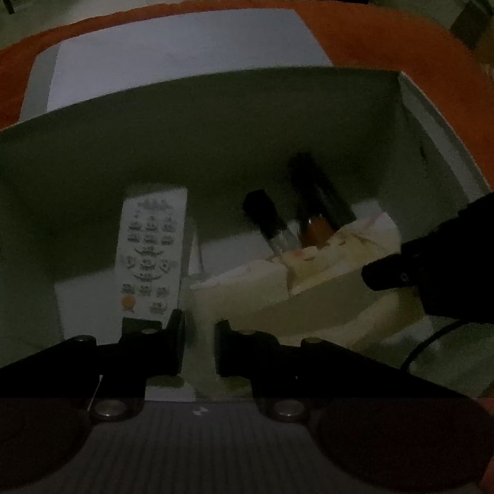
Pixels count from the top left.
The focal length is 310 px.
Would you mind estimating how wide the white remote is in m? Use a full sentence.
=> The white remote is approximately 0.05 m in width.
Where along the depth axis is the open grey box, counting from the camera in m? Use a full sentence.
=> The open grey box appears at a camera distance of 0.20 m.
